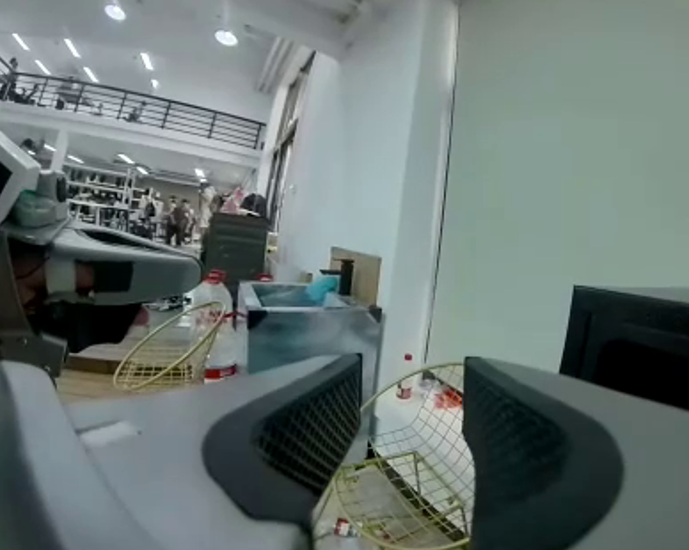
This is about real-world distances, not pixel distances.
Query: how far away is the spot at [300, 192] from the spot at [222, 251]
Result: 0.79m
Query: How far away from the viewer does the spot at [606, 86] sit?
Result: 0.43m
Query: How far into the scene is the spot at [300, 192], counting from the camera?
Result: 2.26m
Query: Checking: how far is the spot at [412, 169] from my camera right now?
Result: 1.02m
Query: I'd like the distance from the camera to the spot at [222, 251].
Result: 1.96m
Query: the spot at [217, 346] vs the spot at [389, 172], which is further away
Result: The spot at [217, 346]
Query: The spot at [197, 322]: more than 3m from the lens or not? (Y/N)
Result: N
